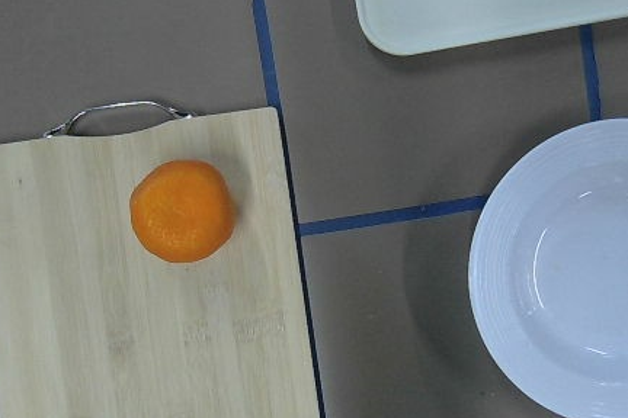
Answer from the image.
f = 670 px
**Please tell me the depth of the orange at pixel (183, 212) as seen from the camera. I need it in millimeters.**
447 millimeters.

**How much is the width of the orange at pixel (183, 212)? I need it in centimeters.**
6.9 centimeters

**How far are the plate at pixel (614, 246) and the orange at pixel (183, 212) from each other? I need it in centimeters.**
About 32.5 centimeters apart.

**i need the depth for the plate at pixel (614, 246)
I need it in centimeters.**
51.3 centimeters from the camera.

